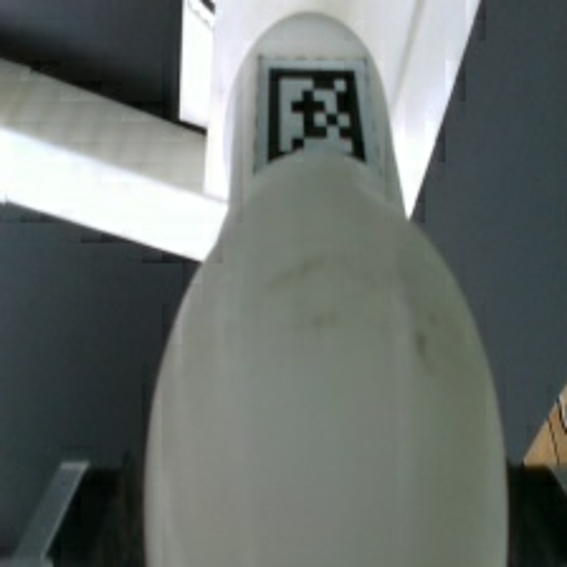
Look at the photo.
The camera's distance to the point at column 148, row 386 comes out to 25.2 centimeters.
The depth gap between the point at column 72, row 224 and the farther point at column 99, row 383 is 4.2 centimeters.
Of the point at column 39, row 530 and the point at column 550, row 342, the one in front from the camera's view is the point at column 39, row 530.
